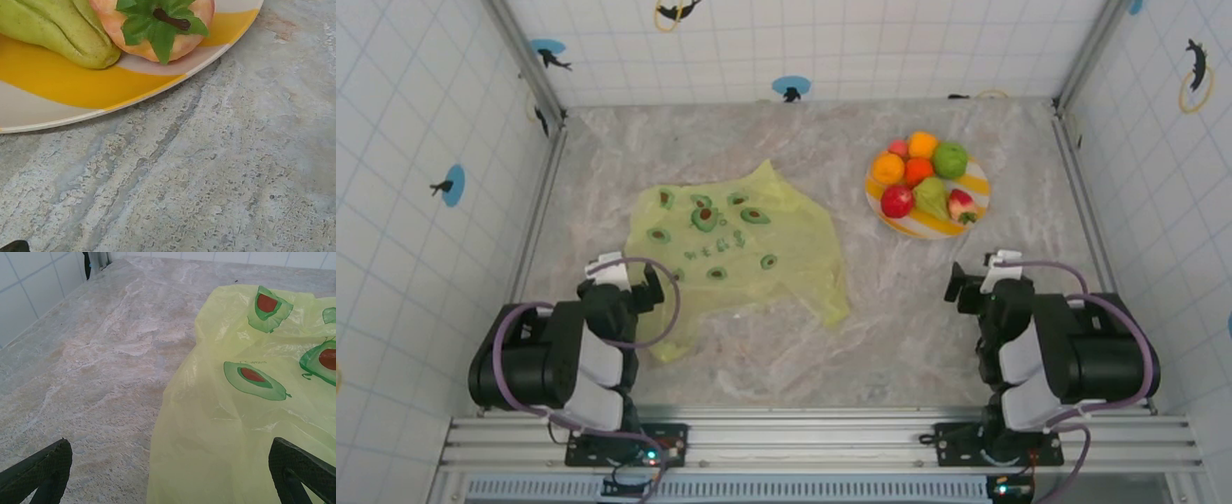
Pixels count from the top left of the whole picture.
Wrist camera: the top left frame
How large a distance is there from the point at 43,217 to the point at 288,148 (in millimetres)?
103

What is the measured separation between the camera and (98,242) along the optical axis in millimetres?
138

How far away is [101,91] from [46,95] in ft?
0.093

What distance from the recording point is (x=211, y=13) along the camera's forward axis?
17.2 cm

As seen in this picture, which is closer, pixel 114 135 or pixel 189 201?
pixel 189 201

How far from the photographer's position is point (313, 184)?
14.0 cm

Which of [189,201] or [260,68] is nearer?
[189,201]

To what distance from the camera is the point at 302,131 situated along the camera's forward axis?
0.158 meters

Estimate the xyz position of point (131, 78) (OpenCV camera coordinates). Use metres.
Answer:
(-0.018, -0.024, 0.185)

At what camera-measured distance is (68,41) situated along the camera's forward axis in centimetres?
18.7

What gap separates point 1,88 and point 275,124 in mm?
137

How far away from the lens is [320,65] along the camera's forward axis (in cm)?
18.5

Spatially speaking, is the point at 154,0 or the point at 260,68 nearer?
the point at 154,0

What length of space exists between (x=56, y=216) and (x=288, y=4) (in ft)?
0.591

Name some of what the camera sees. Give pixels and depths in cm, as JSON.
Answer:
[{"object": "striped yellow-and-white plate", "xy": [43, 78], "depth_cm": 19.8}]

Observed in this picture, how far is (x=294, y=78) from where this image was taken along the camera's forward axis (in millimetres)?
181

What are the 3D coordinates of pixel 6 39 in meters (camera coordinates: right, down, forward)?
(-0.093, -0.051, 0.226)

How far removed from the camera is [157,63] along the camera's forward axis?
190mm
